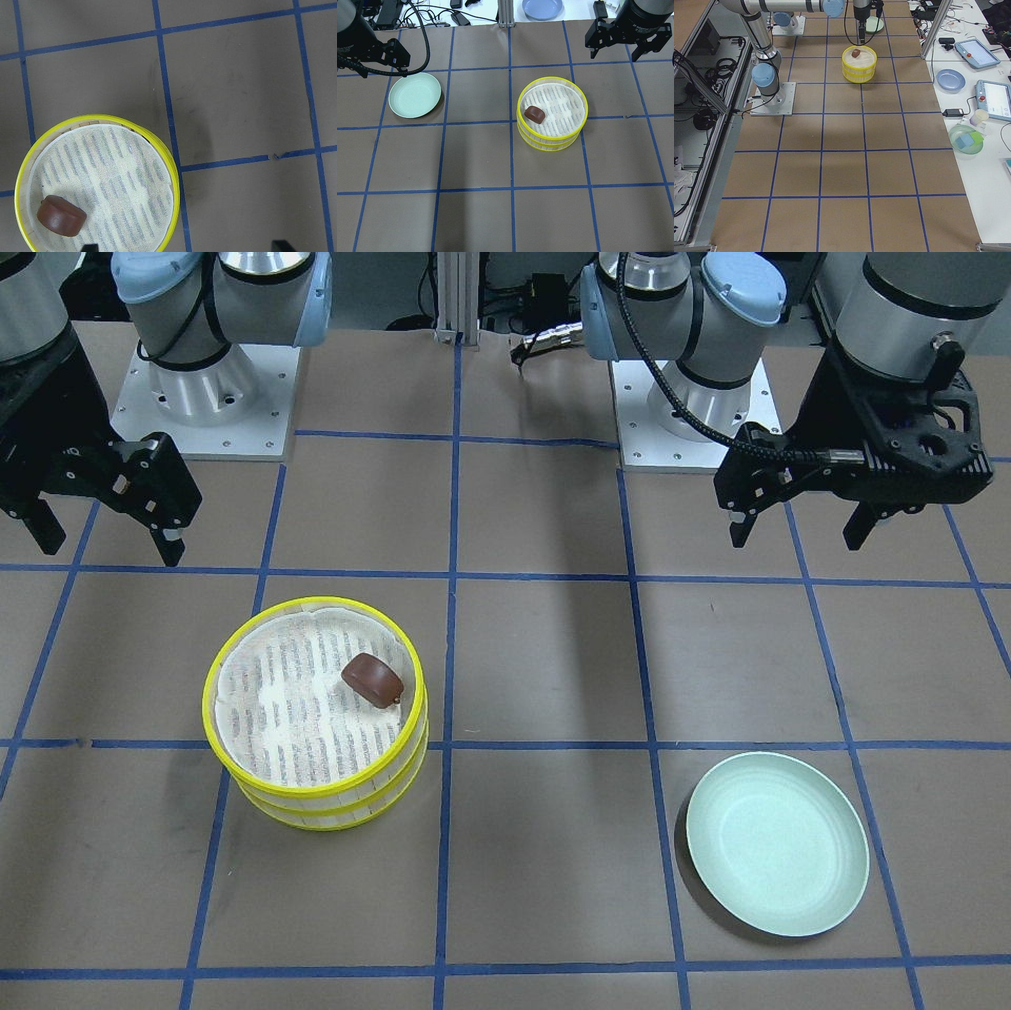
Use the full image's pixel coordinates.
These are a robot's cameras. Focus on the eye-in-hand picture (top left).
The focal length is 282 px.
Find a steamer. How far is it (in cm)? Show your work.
Pixel: (118, 175)
Endpoints: (16, 180), (178, 214)
Size in pixels = sqrt((178 - 16)^2 + (214 - 180)^2) = 166 px
Real size: about 21.8 cm
Depth = focal length * real size / size in pixels = 282 * 21.8 / 166 = 37.0 cm
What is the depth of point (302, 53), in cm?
47.4
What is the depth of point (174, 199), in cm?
36.2
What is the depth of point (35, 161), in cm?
39.2
